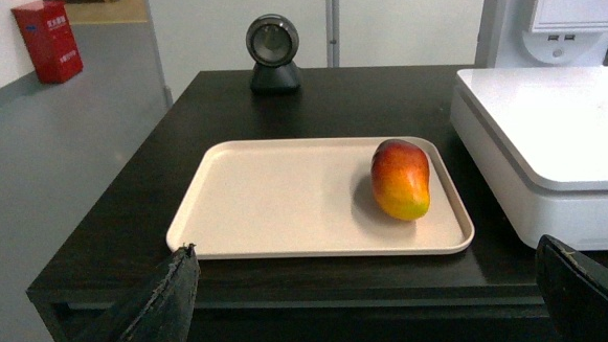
Identify whether the oval red-and-yellow mango is left or right of the gripper in the image.
A) right
B) left
=> A) right
Identify whether the flat beige tray is left or right of the gripper in the image.
A) right
B) left
=> B) left
how far forward must the claw go to be level with the oval red-and-yellow mango
A) 42.8 centimeters
B) 27.8 centimeters
C) 18.1 centimeters
=> B) 27.8 centimeters
remaining end effector advance to the flat beige tray?
A) 57.8 centimeters
B) 32.1 centimeters
=> B) 32.1 centimeters
